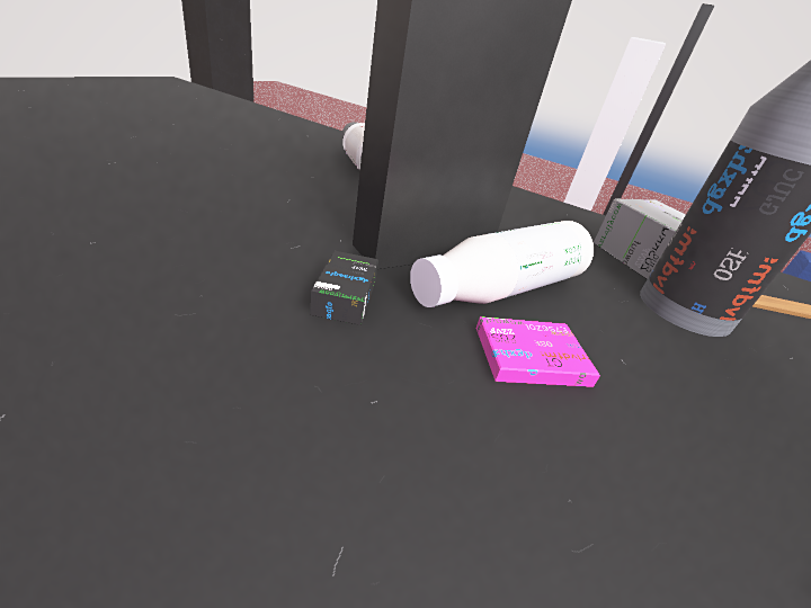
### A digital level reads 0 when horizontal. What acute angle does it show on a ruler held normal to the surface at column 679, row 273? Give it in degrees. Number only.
0

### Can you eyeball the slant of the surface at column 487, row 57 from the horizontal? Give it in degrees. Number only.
90

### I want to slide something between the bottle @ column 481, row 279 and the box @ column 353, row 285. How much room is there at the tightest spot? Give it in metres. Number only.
0.022

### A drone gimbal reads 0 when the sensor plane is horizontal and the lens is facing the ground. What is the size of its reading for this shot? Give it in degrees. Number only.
56

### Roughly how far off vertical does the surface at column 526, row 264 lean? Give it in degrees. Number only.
31

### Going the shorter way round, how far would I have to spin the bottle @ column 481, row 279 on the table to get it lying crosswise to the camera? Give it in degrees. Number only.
35

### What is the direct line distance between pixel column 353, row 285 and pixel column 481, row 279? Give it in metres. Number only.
0.077

